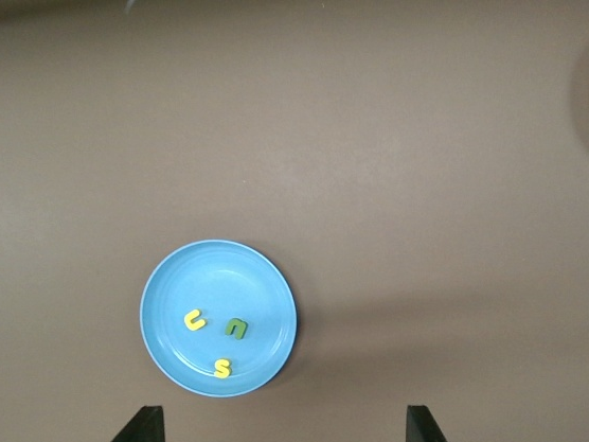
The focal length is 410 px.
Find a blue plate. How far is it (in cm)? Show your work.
Position in the image: (220, 278)
Edges: (162, 261), (275, 374)
Span in pixels = √((275 - 162)² + (374 - 261)²) = 160 px
Actual span ≈ 19.9 cm
Distance from the camera = focal length × actual span / span in pixels = 410 × 19.9 / 160 = 51.0 cm
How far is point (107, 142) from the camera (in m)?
0.52
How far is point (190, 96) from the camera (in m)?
0.51
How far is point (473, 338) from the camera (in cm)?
50.8
